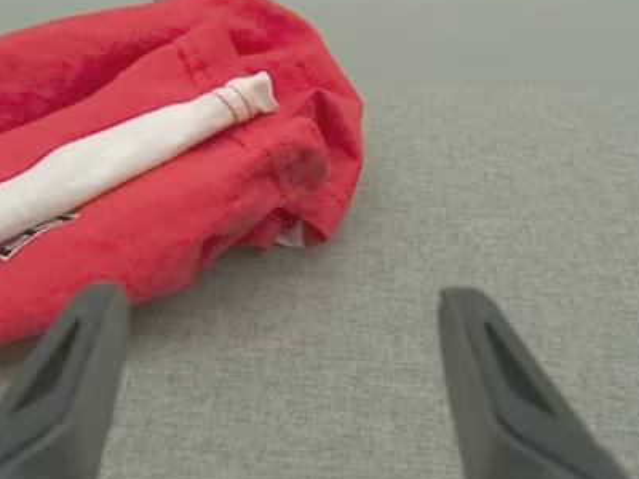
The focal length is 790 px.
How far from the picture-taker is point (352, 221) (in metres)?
0.295

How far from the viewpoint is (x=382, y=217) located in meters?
0.298

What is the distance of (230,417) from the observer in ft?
0.714

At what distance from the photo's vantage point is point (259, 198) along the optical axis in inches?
9.34

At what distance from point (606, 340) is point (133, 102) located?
166mm

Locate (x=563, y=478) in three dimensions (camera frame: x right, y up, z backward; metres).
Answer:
(0.023, -0.023, -0.078)

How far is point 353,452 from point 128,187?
10.3cm

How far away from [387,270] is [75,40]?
14.3cm

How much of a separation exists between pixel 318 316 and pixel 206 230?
0.050 metres

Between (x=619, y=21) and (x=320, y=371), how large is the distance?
55.7 centimetres

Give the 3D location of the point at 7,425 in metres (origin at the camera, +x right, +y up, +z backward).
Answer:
(-0.033, -0.020, -0.081)

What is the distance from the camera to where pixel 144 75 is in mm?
263

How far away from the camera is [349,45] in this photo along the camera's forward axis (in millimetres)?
708

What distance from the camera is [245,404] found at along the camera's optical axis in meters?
0.221

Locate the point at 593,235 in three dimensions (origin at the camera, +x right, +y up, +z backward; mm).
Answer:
(99, 1, -295)

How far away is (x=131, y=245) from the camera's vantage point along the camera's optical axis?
0.220m

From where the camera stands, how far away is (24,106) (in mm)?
282

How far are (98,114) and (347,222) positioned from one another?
0.098m
